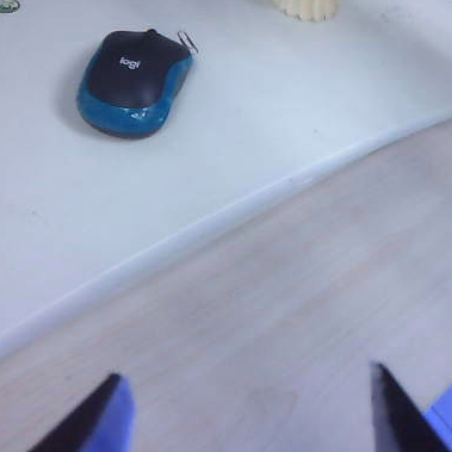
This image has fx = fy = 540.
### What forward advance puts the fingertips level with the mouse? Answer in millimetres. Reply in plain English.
244 millimetres along the approach axis.

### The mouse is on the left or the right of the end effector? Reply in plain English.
Should be left.

